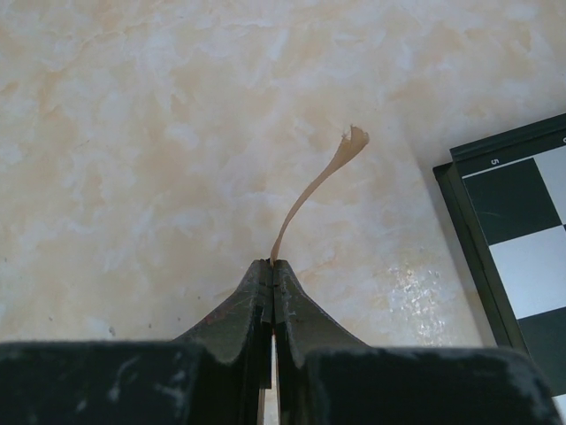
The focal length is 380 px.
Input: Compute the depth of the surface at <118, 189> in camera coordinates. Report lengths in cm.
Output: Approximately 25.5 centimetres.
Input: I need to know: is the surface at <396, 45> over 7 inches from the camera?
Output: Yep.
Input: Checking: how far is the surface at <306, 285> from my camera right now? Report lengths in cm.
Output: Approximately 22.8 centimetres.
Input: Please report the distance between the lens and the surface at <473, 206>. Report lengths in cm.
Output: Approximately 18.7 centimetres.
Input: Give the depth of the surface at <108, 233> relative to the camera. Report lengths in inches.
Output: Approximately 9.9 inches.
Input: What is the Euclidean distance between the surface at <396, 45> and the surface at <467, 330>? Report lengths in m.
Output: Approximately 0.179 metres.
